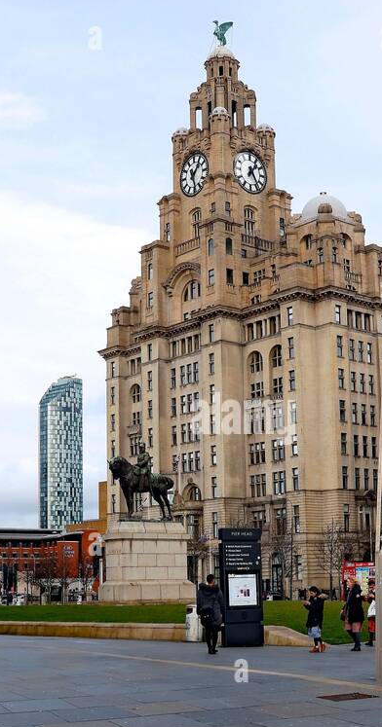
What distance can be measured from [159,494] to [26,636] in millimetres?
13135

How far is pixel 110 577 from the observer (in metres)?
45.0

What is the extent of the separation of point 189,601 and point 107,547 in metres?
4.75

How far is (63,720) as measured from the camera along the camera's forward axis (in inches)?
471

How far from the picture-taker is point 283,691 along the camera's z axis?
14510mm

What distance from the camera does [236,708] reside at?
1269 centimetres

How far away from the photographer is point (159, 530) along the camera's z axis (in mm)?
44469

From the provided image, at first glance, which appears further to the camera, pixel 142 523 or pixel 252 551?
pixel 142 523

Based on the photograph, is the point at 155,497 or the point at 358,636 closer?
the point at 358,636

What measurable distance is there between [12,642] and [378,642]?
17498 millimetres

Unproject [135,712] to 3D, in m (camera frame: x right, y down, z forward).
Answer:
(-0.77, 4.85, 12.49)

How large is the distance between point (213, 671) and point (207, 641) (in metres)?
5.50

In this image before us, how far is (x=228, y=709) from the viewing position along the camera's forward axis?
12605mm

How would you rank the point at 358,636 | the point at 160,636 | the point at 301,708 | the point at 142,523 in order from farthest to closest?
the point at 142,523
the point at 160,636
the point at 358,636
the point at 301,708

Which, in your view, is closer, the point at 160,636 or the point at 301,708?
the point at 301,708

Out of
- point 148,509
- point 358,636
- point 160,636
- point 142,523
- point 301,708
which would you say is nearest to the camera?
point 301,708

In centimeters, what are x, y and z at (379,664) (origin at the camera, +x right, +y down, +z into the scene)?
(322, 514, 1528)

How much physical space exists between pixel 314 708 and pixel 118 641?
681 inches

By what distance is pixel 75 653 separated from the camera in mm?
23676

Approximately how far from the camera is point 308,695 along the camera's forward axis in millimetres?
13993

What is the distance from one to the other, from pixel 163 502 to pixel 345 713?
33.6m

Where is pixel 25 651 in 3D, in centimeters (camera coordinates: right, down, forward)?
(-449, 783, 2477)

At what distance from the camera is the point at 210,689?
15.0 metres
